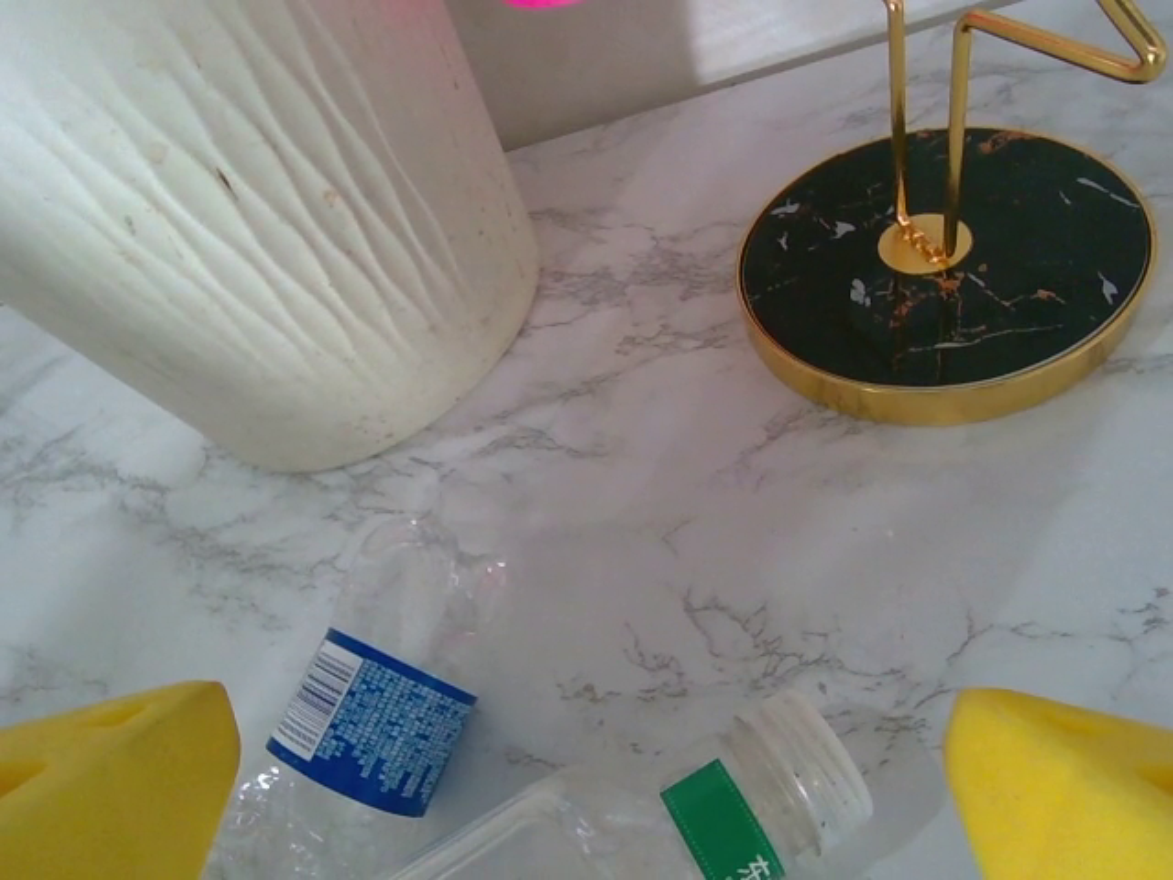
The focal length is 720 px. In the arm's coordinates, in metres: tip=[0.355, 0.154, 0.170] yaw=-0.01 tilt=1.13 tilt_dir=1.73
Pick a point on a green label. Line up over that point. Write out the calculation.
Green label: pixel (706, 807)
Where the gripper would land: (747, 861)
Gap right in the image ≈ -0.009 m
Gap up in the image ≈ 0.013 m
Image right, in the arm's axes = (cos(yaw), sin(yaw)) = (cos(-0.01), sin(-0.01)) = (1.000, -0.010)
Image up, in the arm's axes = (-sin(yaw), cos(yaw)) = (0.010, 1.000)
Move = gap right × image right + gap up × image up = -0.009 × (1.000, -0.010) + 0.013 × (0.010, 1.000) = (-0.009, 0.013) m
Goal = tip + move = (0.355, 0.154) + (-0.009, 0.013) = (0.346, 0.167) m
Length of the move = √((-0.009)² + 0.013²) = 0.016 m
Lined up to begin with (within 0.02 m)? 0.016 < 0.02, so yes
